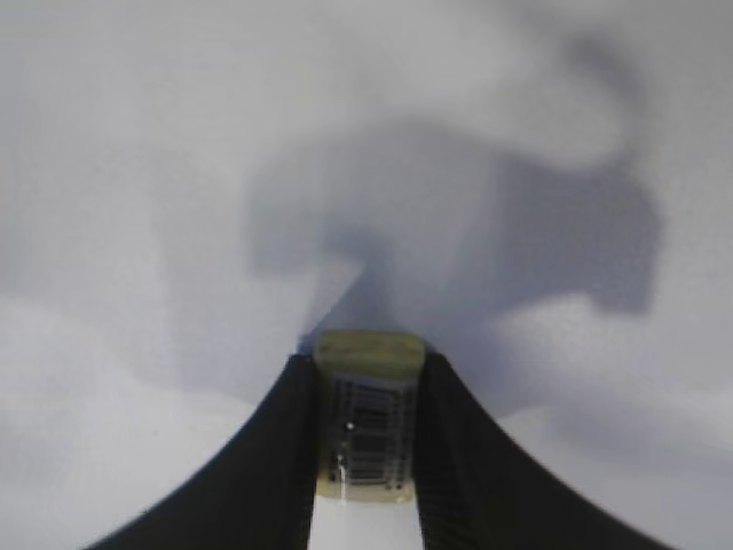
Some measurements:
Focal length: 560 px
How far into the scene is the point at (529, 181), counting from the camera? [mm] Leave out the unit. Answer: 101
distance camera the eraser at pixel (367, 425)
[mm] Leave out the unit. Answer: 108
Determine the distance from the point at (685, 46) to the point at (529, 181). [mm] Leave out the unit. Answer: 32
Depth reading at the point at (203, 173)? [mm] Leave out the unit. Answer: 106
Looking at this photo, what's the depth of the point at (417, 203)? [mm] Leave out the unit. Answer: 104
